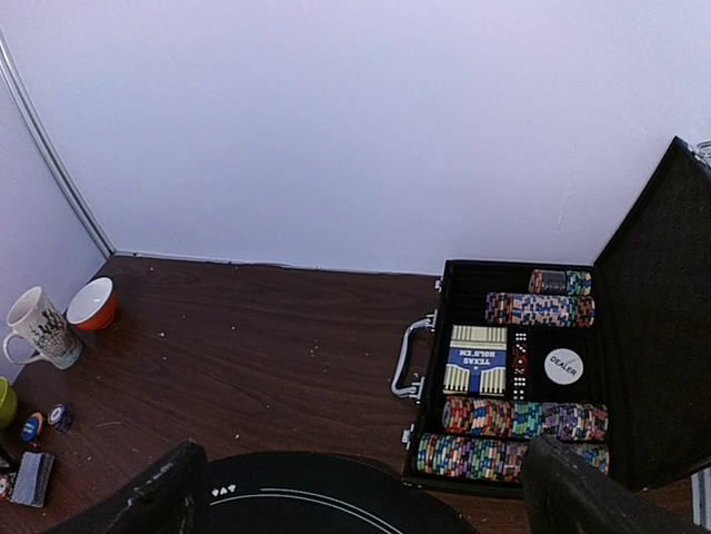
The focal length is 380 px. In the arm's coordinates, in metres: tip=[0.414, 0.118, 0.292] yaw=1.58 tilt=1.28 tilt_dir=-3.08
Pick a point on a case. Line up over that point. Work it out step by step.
Case: pixel (646, 355)
Going straight down, the gripper lands: below the picture
Offset right in the picture ≈ 0.245 m
Offset up in the picture ≈ 0.128 m
Picture right, in the arm's axes = (cos(yaw), sin(yaw)) = (cos(1.58), sin(1.58)) = (-0.009, 1.000)
Picture up, in the arm's axes = (-sin(yaw), cos(yaw)) = (-1.000, -0.009)
Move = offset right × picture right + offset up × picture up = 0.245 × (-0.009, 1.000) + 0.128 × (-1.000, -0.009) = (-0.130, 0.244) m
Target = tip + move = (0.414, 0.118) + (-0.130, 0.244) = (0.284, 0.362) m
Distance to move = √((-0.130)² + 0.244²) = 0.276 m
Lined up before moving (within 0.02 m)? 0.276 ≥ 0.02, so no
